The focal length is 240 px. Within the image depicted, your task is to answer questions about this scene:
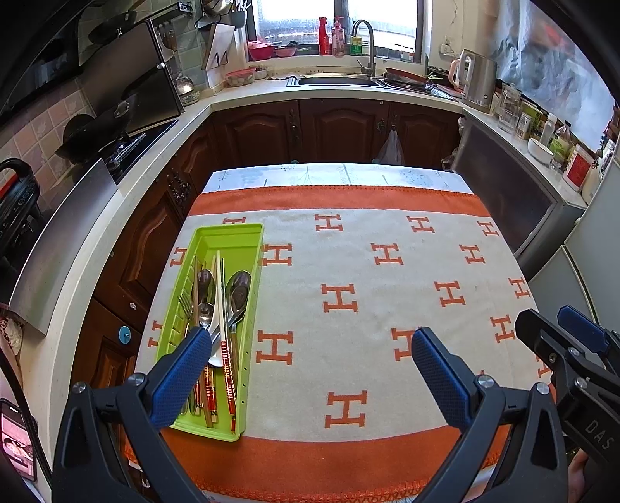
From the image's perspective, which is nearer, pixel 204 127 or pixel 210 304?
pixel 210 304

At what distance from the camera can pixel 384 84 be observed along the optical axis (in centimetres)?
85.9

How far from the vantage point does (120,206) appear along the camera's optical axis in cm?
34.5

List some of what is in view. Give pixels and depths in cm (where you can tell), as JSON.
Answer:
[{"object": "lime green utensil tray", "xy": [232, 236], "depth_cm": 37.2}, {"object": "grey cabinet", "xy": [515, 201]}, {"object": "pan", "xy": [97, 128]}, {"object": "sink", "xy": [333, 80], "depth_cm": 89.9}, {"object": "fork", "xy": [185, 305], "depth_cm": 30.1}, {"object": "cream cloth", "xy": [387, 293], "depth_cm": 32.7}]

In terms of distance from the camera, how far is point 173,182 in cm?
57.1

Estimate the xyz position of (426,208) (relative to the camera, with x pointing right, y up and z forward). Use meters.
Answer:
(0.240, 0.110, 0.437)

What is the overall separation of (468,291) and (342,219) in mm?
251

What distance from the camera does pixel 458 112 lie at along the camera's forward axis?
743mm

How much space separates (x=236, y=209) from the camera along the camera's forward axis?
0.45 m

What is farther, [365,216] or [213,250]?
[365,216]

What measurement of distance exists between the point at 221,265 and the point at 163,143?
0.47 meters

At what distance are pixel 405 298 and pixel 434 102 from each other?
91.9 centimetres

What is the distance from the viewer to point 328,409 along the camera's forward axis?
237mm

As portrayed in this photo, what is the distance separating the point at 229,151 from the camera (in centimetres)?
91.9

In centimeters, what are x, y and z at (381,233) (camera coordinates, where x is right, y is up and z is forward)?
(12.6, 5.0, 39.7)

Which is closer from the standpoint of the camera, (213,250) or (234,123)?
(213,250)

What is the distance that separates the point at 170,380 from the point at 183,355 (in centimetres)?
1.5

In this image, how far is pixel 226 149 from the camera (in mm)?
911
